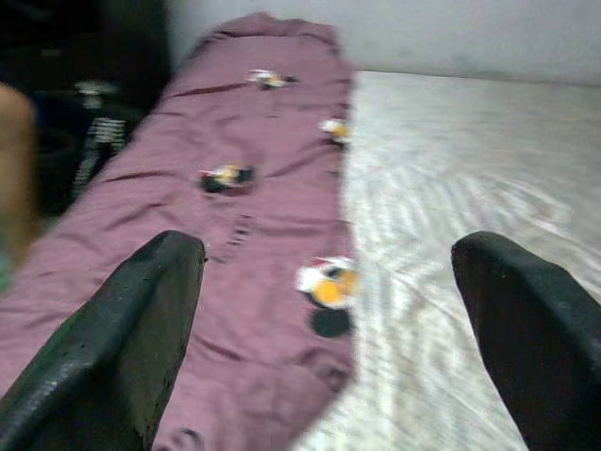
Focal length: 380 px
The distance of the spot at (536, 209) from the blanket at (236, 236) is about 54.7 centimeters.
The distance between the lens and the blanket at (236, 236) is 58.3 centimeters.
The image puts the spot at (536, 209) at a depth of 70.1 centimeters.
